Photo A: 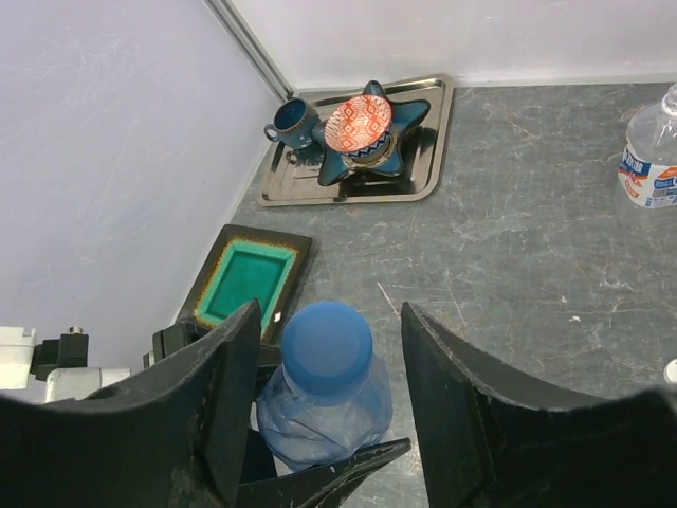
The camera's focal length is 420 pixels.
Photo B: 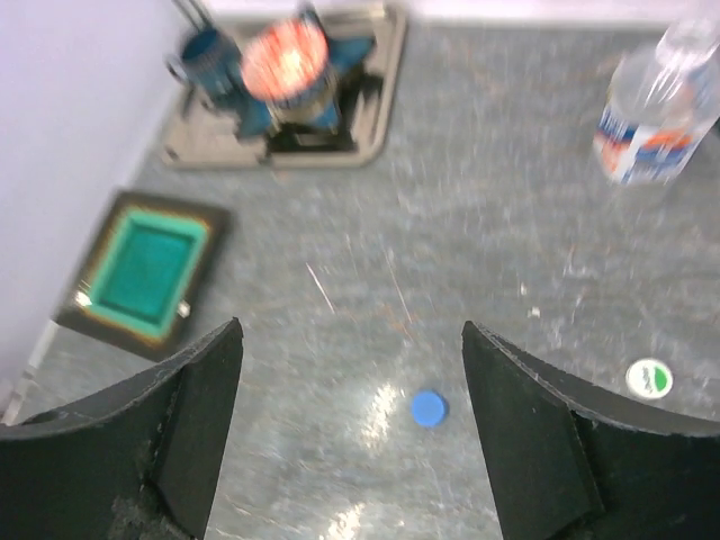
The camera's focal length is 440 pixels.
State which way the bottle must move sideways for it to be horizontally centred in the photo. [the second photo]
left
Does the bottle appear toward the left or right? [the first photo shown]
right
